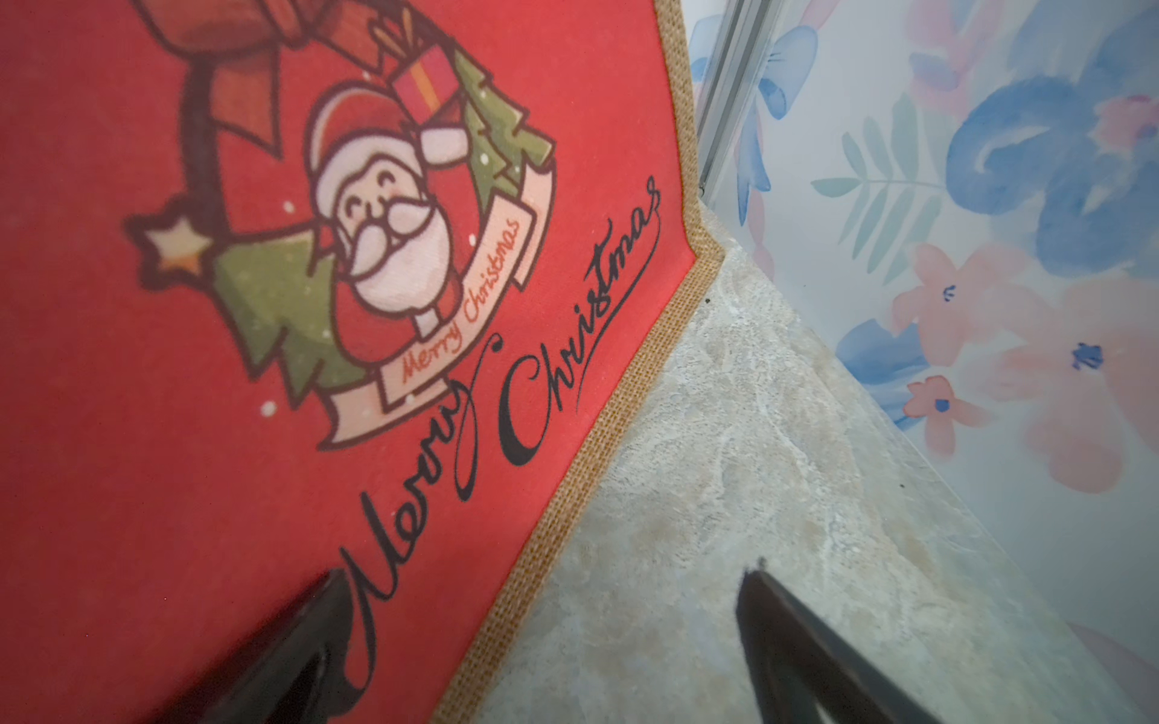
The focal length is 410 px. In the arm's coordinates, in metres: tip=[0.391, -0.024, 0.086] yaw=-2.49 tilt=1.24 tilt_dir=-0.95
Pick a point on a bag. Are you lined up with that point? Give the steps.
Bag: pixel (188, 377)
Going straight down, the gripper lands at: (541, 666)
Error right in the picture ≈ -0.066 m
Error up in the picture ≈ 0.015 m
Picture right, in the arm's axes = (cos(yaw), sin(yaw)) = (cos(-2.49), sin(-2.49)) = (-0.795, -0.606)
Picture up, in the arm's axes = (-sin(yaw), cos(yaw)) = (0.606, -0.795)
Move = error right × picture right + error up × picture up = -0.066 × (-0.795, -0.606) + 0.015 × (0.606, -0.795) = (0.062, 0.028) m
New position = tip + move = (0.391, -0.024) + (0.062, 0.028) = (0.453, 0.004) m
Distance to move = √(0.062² + 0.028²) = 0.068 m
Lined up (within 0.02 m)? 0.068 ≥ 0.02, so no
